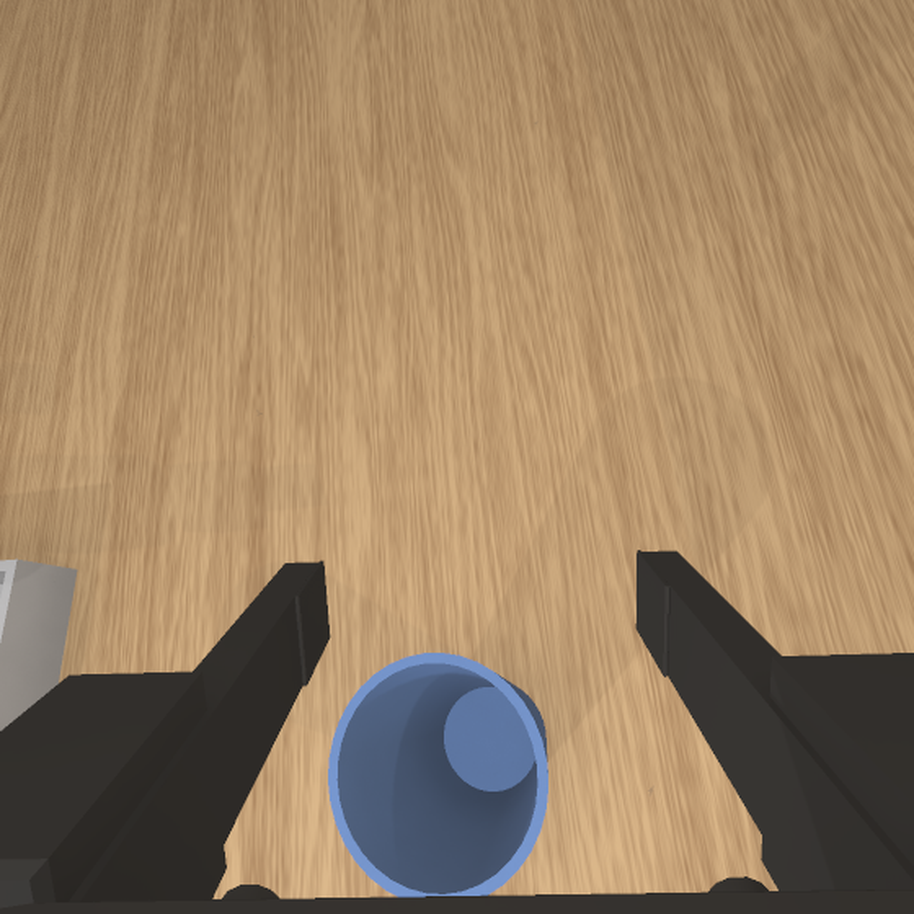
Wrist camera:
Question: How far do you have to raise or lower the gripper, in its own frame, to point straight at the spot at 523,384?
Answer: 3.5 cm up

Question: Distance and direction, both horizontal and vertical, from the gripper's aim to the cup at 439,777?
Answer: 1.4 cm left, 11.2 cm down

Question: In the wrist image, what vertical offset does the spot at 438,384 have from the end effector's pointing axis?
Answer: 3.4 cm up

